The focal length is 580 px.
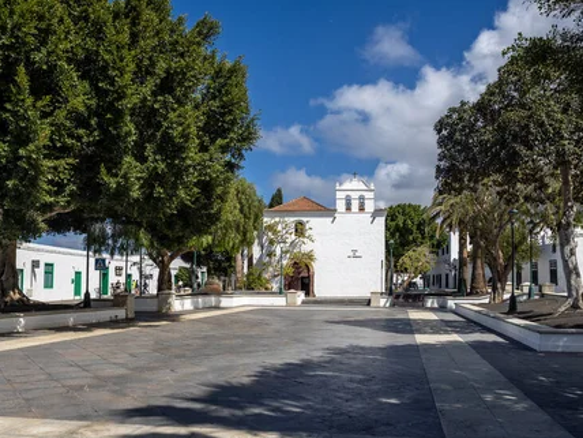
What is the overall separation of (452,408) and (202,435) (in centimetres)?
321

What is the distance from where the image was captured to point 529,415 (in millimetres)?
6761

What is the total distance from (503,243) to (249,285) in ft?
64.9

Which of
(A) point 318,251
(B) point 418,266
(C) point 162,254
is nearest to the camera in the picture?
(C) point 162,254

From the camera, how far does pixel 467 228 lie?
32.1 meters

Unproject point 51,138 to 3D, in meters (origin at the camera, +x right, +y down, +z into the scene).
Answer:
(-5.71, -1.91, 13.49)

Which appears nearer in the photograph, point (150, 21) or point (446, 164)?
point (150, 21)

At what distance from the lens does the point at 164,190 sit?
1562 cm

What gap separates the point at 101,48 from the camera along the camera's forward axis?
567 inches

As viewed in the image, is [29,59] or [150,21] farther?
[150,21]

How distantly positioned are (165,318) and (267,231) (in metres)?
26.7

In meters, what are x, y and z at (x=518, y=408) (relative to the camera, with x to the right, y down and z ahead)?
(2.77, 2.32, 7.12)

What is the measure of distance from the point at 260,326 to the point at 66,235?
9.74 meters

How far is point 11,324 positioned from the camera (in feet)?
52.8

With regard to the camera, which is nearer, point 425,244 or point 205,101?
point 205,101

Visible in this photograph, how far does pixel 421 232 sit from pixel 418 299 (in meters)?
34.5

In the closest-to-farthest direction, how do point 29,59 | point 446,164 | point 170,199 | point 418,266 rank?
point 29,59
point 170,199
point 446,164
point 418,266

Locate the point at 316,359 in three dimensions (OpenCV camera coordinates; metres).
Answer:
(0.49, 2.76, 11.28)

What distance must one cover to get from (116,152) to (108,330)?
5894 millimetres

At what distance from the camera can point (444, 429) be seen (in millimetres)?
6129

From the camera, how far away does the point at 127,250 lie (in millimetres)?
31523

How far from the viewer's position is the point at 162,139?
15.7 metres

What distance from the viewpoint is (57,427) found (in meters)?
5.92
